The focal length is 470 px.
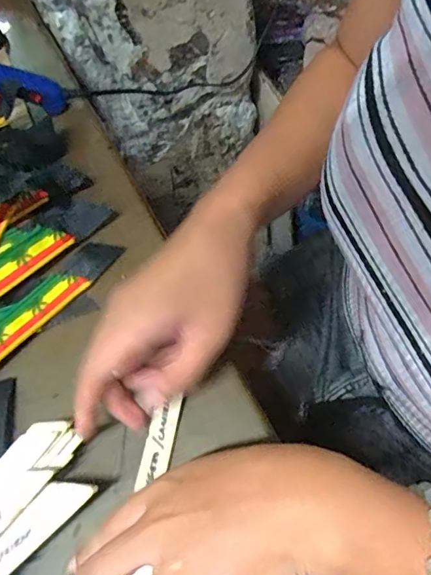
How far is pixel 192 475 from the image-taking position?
0.239m

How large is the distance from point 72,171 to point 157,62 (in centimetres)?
18.9

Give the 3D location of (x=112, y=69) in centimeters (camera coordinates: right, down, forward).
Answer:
(-11.5, -24.7, 51.8)

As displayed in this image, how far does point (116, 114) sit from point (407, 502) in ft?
1.674

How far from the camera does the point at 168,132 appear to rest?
587 mm

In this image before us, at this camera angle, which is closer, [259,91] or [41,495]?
[41,495]

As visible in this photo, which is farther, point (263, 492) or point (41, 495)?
point (41, 495)

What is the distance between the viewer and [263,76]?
1.918ft

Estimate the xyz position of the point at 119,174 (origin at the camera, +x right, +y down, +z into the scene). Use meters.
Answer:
(-0.082, -0.099, 0.405)

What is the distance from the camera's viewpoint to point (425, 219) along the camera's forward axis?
0.193m

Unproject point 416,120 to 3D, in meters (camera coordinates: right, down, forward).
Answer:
(0.084, -0.071, 0.190)

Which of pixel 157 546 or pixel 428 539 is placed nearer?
pixel 428 539

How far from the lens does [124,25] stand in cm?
44.9

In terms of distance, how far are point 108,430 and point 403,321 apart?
19.8 centimetres

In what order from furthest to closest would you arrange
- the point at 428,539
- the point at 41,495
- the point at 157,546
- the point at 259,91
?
the point at 259,91
the point at 41,495
the point at 157,546
the point at 428,539

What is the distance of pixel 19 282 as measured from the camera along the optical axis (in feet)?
1.162

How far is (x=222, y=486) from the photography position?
224 millimetres

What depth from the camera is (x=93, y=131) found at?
42.5cm

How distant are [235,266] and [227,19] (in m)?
0.356

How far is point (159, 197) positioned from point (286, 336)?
31.2 centimetres

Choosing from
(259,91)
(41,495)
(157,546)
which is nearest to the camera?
(157,546)

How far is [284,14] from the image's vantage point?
666 mm

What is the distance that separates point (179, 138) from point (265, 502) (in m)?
0.492
